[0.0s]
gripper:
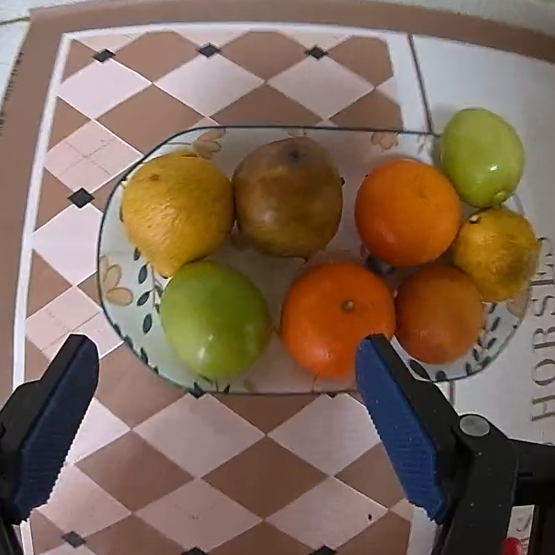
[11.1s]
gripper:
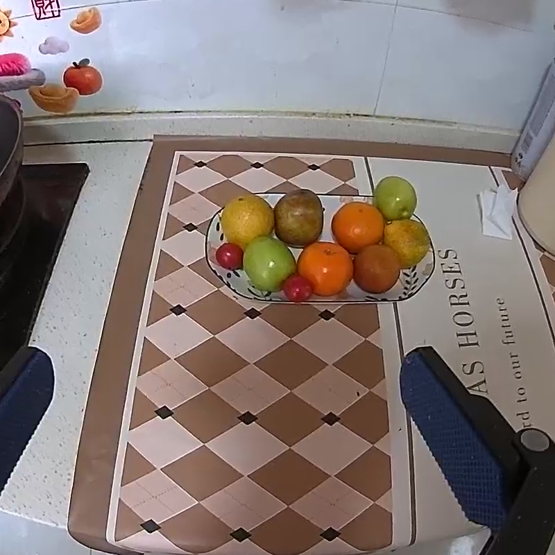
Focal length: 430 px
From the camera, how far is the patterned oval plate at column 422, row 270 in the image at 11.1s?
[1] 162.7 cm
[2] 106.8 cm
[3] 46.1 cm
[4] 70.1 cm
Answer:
3
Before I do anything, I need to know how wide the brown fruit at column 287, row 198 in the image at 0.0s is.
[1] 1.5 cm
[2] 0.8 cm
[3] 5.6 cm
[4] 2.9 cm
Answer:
3
